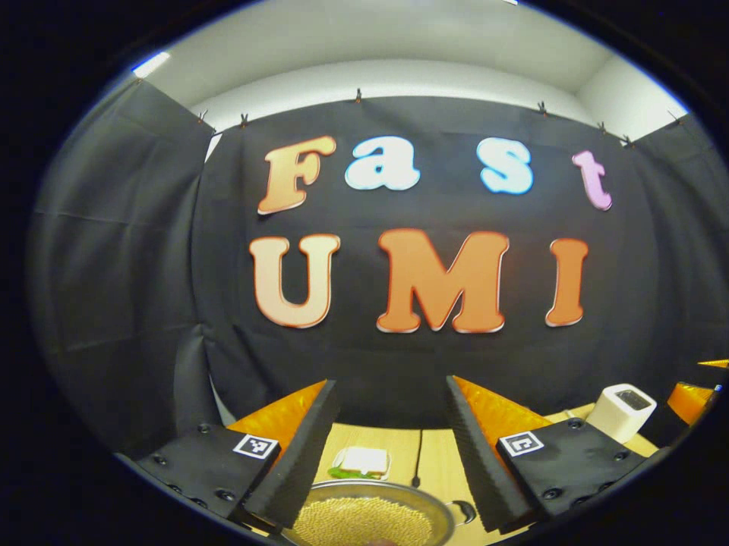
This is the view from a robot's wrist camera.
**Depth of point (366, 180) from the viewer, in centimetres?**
~55.9cm.

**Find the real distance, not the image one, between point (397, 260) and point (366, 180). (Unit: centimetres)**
~24.3cm.

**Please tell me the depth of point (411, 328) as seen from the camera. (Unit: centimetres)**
~53.6cm.

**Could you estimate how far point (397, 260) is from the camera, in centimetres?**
~53.6cm.

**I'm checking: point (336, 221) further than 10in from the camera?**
Yes.

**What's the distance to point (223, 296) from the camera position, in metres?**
~0.729m.

